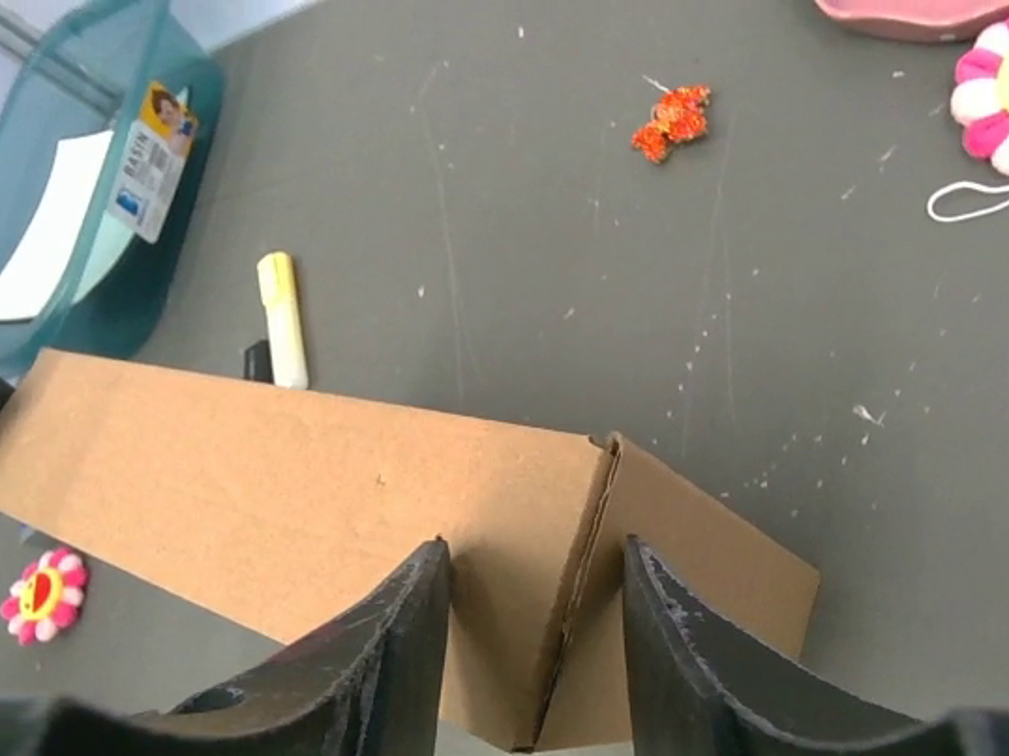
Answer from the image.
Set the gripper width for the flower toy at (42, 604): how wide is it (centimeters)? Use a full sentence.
The estimated width of the flower toy at (42, 604) is 7.1 cm.

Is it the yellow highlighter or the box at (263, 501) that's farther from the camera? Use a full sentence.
For the yellow highlighter versus the box at (263, 501), the deeper object is the yellow highlighter.

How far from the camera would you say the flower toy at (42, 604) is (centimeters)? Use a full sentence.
The camera sees the flower toy at (42, 604) at a depth of 54.1 cm.

